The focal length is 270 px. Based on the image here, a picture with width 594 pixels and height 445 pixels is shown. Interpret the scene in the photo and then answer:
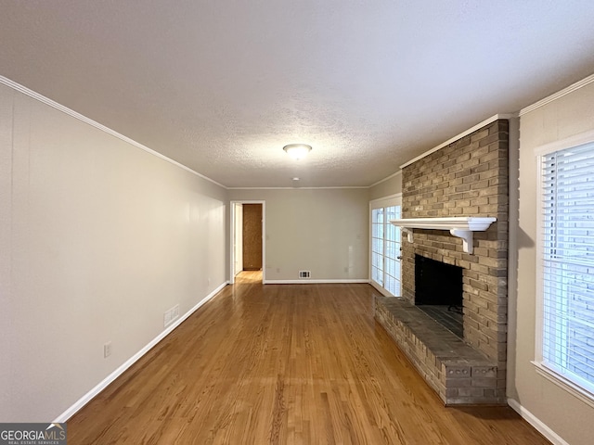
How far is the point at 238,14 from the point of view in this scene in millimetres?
1108

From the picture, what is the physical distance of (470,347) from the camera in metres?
2.50

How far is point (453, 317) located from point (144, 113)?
3774mm

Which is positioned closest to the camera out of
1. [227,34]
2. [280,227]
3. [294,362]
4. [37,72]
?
[227,34]

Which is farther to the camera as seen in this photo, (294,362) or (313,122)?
(294,362)

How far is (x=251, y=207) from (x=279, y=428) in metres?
7.25

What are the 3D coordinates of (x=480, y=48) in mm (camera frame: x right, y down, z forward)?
(885, -840, 1326)

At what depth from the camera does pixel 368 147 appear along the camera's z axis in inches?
123

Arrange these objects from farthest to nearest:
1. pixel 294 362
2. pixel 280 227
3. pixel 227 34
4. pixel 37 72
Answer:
pixel 280 227 → pixel 294 362 → pixel 37 72 → pixel 227 34

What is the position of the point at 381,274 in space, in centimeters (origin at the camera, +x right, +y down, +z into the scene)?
(178, 110, 575)

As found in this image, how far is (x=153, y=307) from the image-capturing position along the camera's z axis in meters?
3.32

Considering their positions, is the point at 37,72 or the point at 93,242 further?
the point at 93,242

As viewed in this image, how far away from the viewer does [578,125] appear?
1706mm

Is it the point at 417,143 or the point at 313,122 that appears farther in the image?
the point at 417,143

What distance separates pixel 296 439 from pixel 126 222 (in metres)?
2.45

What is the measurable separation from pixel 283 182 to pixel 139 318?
359 cm

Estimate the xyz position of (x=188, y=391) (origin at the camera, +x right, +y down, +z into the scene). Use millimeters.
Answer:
(-953, 1493, 2420)

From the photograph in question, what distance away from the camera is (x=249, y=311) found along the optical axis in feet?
15.2

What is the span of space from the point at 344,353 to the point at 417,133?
247cm

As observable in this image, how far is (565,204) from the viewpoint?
1.83 m

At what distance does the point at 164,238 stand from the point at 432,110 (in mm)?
3311

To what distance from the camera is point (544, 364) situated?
1910 millimetres

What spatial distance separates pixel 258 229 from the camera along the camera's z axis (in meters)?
8.77
